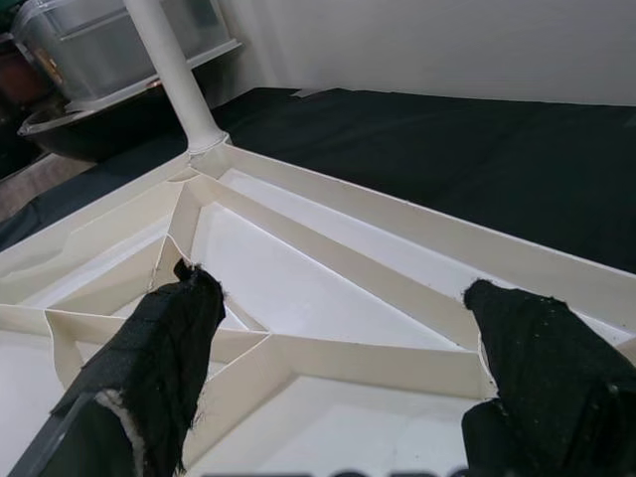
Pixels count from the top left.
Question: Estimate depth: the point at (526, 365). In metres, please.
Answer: 0.076 metres

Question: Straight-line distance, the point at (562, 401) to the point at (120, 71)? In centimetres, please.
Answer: 70.7 centimetres

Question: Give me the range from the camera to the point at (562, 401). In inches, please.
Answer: 2.6 inches

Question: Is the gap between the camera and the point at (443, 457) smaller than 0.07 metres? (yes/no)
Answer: no

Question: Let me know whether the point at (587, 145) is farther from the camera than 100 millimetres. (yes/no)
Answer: yes

